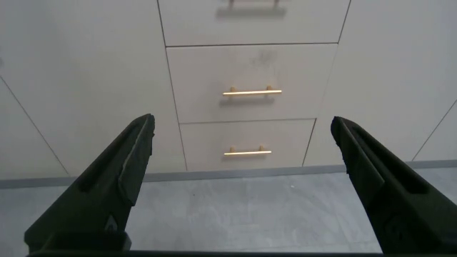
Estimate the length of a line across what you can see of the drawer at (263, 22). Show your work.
Actual size ≈ 43.7 cm
Opposite edges: (163, 22), (343, 22)
Size in pixels = 343 − 163 = 180 px
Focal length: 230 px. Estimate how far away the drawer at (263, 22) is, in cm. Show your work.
Distance from the camera = focal length × actual size / size in pixels = 230 × 43.7 / 180 = 55.8 cm
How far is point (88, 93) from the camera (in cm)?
62.7
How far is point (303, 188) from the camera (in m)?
0.869
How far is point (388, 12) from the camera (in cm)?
57.1
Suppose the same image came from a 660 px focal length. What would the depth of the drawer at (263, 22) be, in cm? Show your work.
Distance from the camera = focal length × actual size / size in pixels = 660 × 43.7 / 180 = 160.2 cm
